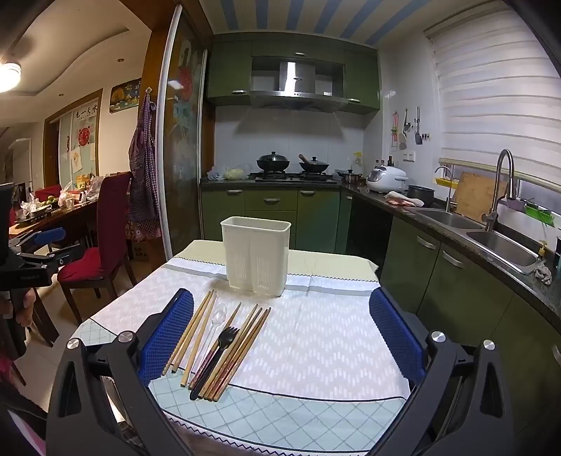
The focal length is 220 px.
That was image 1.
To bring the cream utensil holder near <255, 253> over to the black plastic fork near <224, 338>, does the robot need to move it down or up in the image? down
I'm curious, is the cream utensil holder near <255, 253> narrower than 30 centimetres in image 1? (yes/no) yes
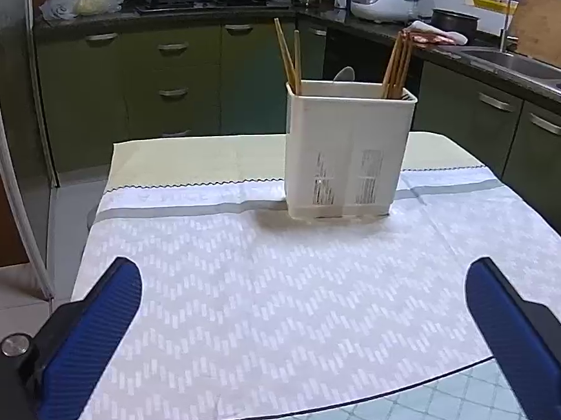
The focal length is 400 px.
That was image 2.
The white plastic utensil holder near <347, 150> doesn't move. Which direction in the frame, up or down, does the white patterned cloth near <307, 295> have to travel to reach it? up
